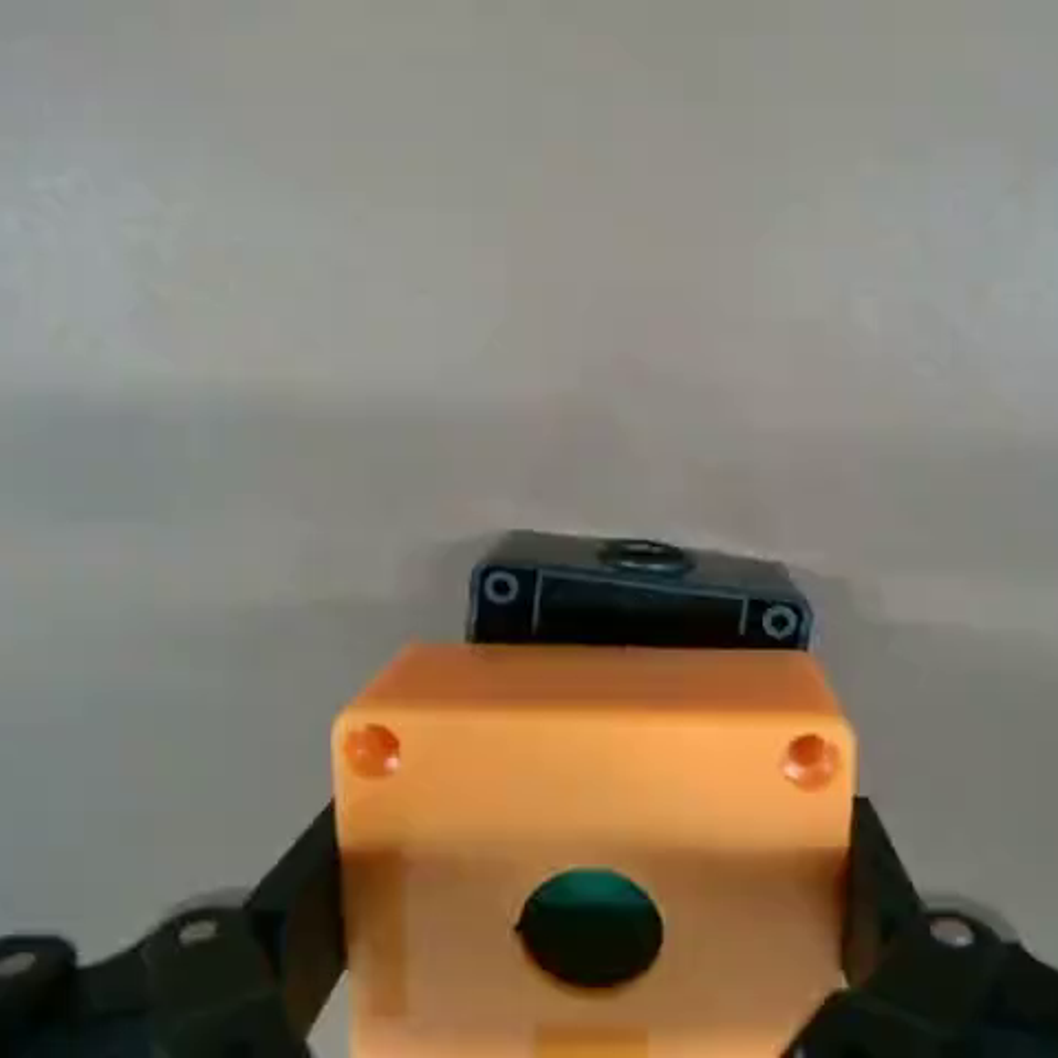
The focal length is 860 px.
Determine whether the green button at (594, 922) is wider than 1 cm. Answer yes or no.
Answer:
Yes.
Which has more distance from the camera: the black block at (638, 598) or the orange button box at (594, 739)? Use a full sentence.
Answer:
From the camera's viewpoint, the farther of the orange button box at (594, 739) and the black block at (638, 598) is the black block.
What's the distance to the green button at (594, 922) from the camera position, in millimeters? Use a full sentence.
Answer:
The green button at (594, 922) sits 128 mm from the camera.
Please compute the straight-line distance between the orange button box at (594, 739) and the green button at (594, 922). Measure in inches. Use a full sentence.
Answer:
The direct distance between the orange button box at (594, 739) and the green button at (594, 922) works out to 1 in.
